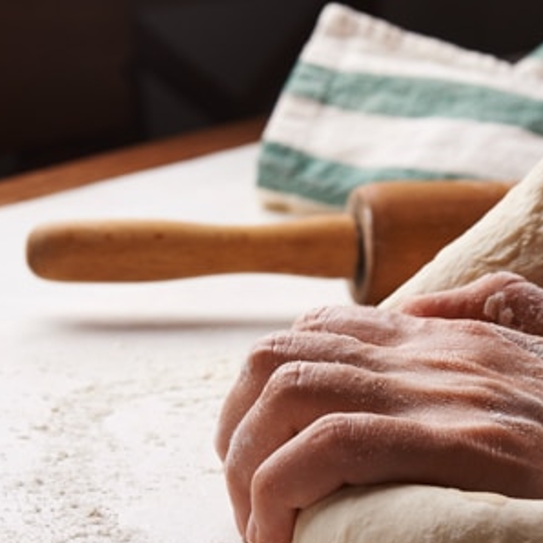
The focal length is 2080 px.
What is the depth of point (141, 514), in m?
0.766
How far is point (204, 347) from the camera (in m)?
0.953
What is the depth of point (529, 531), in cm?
64.9
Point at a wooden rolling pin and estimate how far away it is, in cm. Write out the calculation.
Position in the image: (277, 246)
Edge pixels: (30, 261), (500, 199)
Apparent size = sqrt((500 - 30)^2 + (261 - 199)^2) = 474 px
Actual size: about 22.7 cm
Depth = focal length * actual size / apparent size = 2080 * 22.7 / 474 = 99.6 cm
